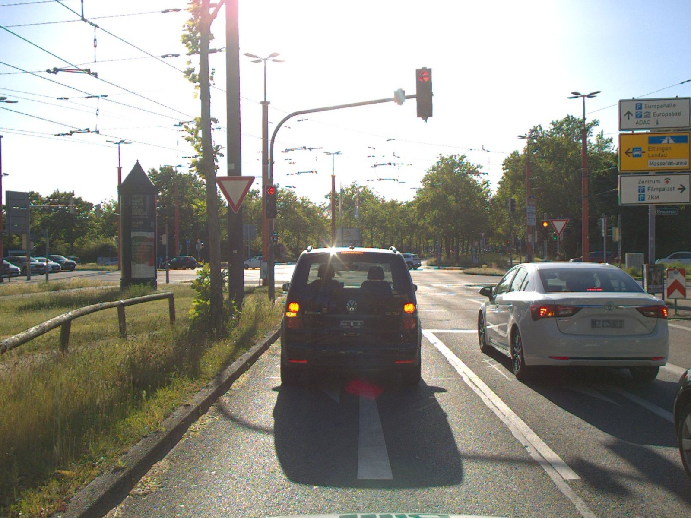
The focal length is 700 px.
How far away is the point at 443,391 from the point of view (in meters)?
8.05

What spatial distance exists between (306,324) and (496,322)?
12.5ft

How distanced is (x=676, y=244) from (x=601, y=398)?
68.1 meters

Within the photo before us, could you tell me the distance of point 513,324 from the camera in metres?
9.38

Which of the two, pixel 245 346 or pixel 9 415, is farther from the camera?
pixel 245 346

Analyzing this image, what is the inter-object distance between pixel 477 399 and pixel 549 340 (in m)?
1.25

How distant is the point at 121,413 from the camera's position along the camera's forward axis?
5771 mm

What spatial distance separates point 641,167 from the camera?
22.2 meters

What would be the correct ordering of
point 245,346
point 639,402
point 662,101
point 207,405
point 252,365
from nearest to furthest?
point 207,405 < point 639,402 < point 252,365 < point 245,346 < point 662,101

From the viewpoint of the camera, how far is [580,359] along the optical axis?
26.5 ft

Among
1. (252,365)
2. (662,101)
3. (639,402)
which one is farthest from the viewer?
(662,101)

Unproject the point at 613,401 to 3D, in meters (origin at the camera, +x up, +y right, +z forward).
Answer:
(-1.47, 2.90, 7.51)

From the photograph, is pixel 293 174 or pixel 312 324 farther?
pixel 293 174

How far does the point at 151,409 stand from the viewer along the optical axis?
6.17 m

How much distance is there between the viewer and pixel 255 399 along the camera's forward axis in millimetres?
7617

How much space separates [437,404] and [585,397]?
1705mm

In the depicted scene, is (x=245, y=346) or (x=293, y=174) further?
(x=293, y=174)

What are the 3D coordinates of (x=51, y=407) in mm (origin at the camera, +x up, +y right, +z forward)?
(-1123, -2328, 5574)

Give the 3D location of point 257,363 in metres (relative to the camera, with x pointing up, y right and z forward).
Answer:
(-1.44, -1.26, 10.09)

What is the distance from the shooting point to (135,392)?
271 inches

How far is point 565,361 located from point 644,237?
71.4 m

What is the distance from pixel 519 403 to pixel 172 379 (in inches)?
147

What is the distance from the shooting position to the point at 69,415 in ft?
18.3
